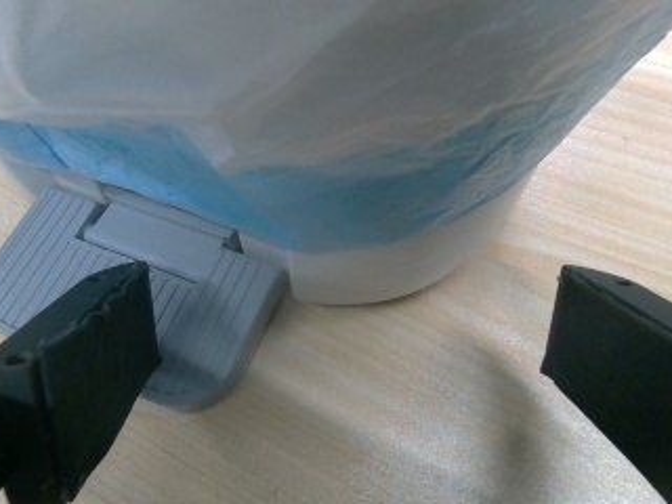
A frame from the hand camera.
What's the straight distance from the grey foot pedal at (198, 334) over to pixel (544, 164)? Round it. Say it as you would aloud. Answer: twelve centimetres
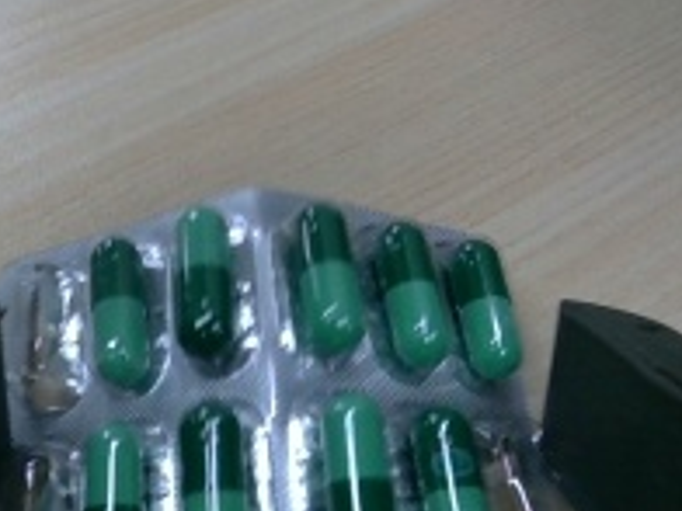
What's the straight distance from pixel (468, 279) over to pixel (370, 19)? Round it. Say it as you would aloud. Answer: eight centimetres
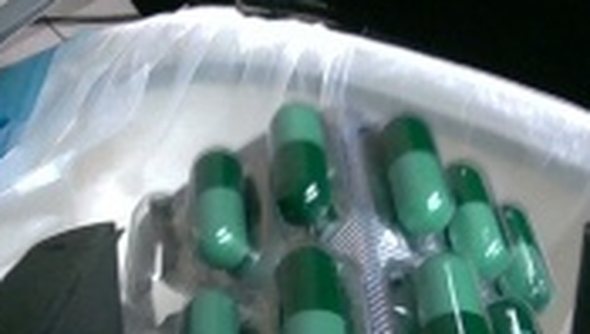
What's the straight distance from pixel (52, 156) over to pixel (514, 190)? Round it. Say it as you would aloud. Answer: twelve centimetres
